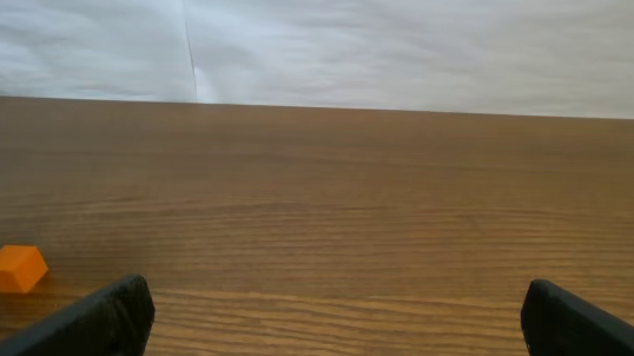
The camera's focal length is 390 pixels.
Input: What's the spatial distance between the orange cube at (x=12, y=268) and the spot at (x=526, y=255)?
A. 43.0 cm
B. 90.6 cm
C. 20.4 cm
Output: A
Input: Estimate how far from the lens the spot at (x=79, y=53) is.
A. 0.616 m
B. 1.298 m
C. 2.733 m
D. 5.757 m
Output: A
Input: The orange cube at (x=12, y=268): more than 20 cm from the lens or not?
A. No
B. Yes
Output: B
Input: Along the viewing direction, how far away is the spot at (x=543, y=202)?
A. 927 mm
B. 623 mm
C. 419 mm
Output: C
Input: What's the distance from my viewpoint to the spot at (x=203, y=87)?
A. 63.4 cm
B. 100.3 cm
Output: A
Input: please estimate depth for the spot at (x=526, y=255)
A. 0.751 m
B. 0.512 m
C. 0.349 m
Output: C
